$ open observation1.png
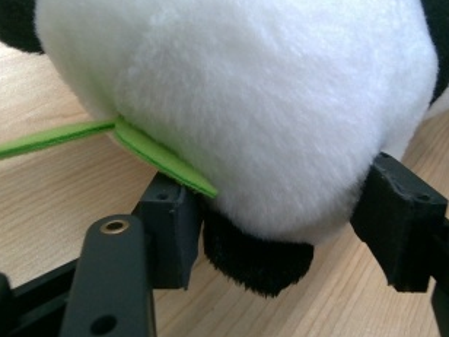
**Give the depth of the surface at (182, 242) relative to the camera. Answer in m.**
0.076

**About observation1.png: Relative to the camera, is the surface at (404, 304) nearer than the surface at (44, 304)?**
Nope.

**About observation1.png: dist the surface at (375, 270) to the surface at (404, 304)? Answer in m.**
0.021

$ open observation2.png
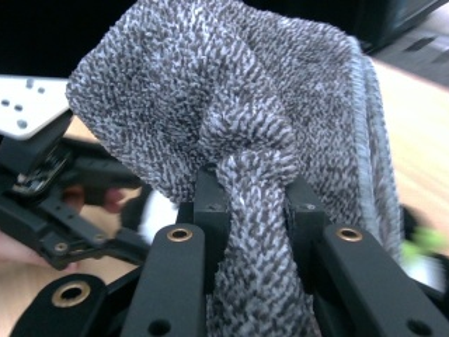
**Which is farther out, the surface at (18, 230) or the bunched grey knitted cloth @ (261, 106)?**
surface at (18, 230)

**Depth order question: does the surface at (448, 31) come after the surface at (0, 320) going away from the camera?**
Yep.

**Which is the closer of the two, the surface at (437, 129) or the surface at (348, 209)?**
surface at (348, 209)

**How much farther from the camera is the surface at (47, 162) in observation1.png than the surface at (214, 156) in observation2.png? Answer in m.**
0.062

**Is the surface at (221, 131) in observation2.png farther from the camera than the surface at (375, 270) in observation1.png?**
Nope.

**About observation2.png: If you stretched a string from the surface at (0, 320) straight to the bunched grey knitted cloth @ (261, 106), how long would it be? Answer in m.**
0.321

